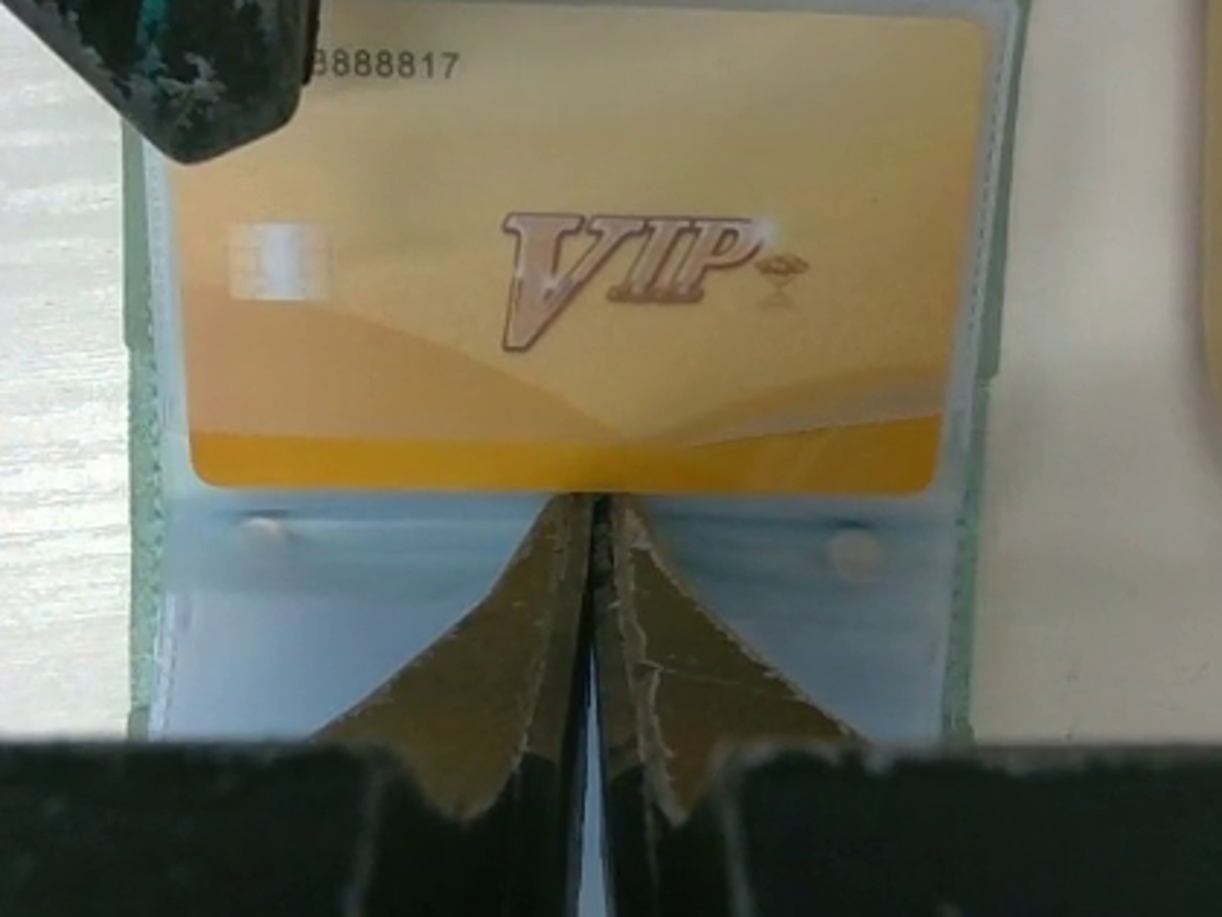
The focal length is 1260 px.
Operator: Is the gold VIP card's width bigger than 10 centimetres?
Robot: no
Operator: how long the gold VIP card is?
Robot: about 8.6 centimetres
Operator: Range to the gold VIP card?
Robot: about 13.5 centimetres
